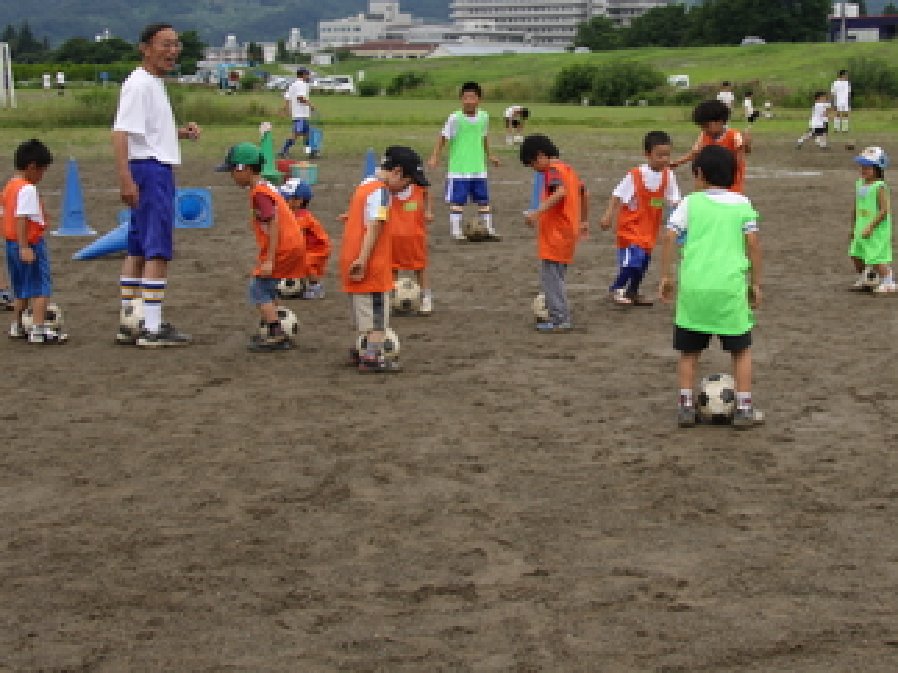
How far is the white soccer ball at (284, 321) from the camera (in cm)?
909.4
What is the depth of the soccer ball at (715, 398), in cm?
680.1
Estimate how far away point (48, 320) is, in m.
9.016
